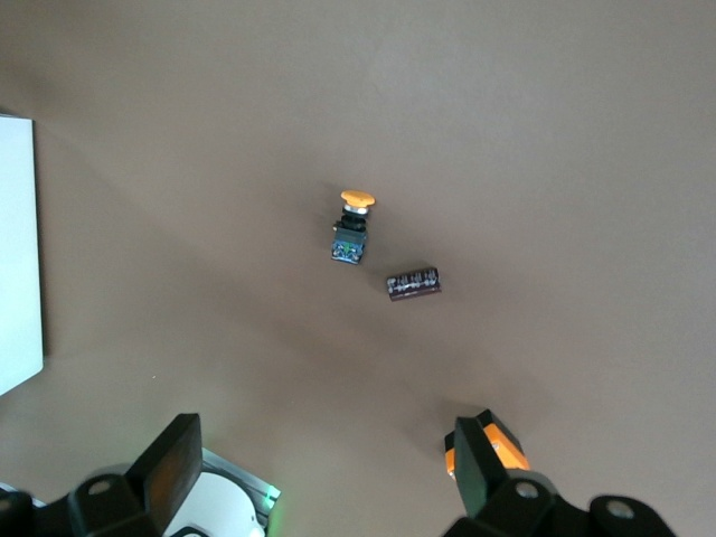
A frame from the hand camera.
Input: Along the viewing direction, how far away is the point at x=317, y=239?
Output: Around 53.0cm.
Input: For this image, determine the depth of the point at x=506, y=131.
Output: Close to 46.8cm.
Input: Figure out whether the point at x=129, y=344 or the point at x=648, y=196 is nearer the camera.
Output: The point at x=648, y=196, it seems.
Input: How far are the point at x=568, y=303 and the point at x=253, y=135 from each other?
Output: Around 42.3cm, point to point.
